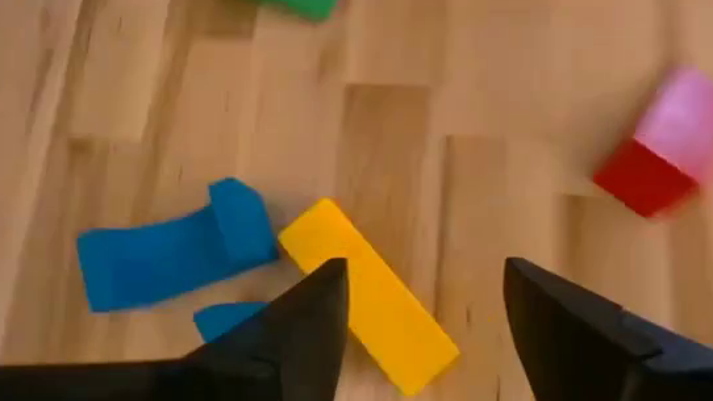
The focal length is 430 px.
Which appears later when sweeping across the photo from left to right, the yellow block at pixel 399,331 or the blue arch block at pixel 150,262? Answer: The yellow block.
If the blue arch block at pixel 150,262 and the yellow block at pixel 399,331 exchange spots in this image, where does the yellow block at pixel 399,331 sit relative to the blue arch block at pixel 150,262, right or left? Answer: Left.
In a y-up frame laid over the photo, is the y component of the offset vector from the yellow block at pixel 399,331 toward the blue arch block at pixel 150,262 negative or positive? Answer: Positive.
